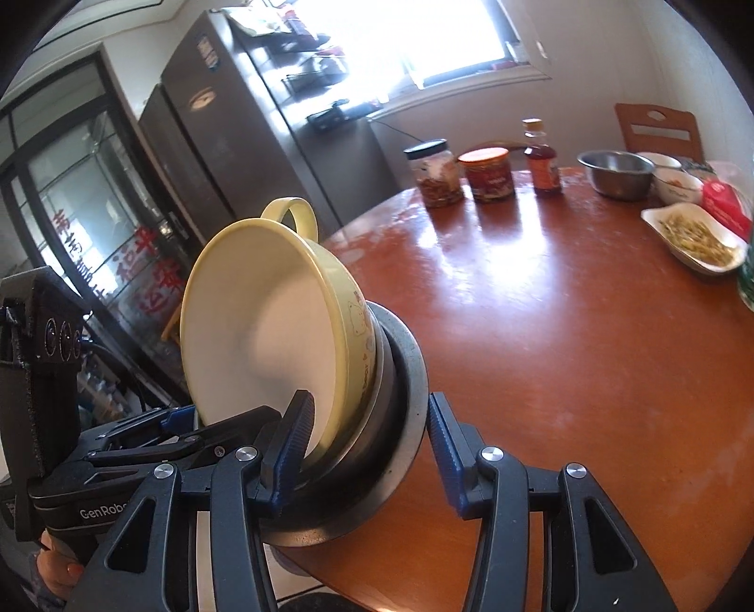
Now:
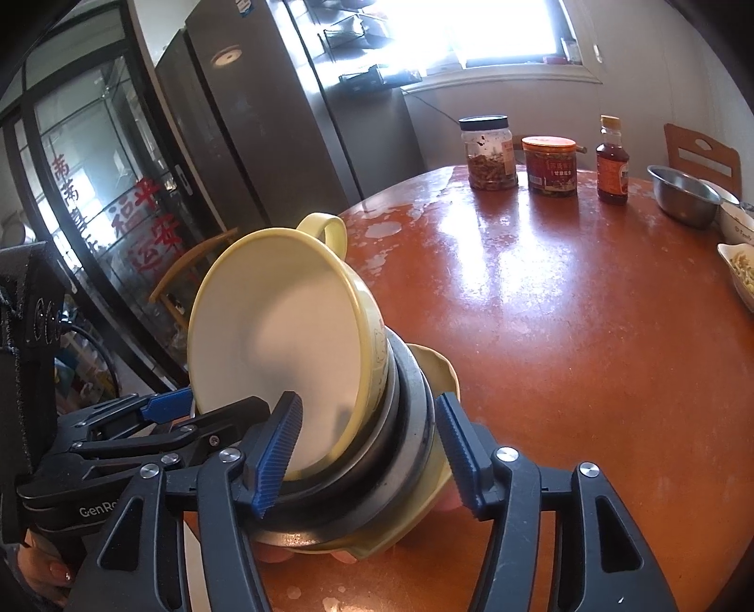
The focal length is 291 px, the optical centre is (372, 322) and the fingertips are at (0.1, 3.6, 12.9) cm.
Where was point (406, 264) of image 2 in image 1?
[373, 285]
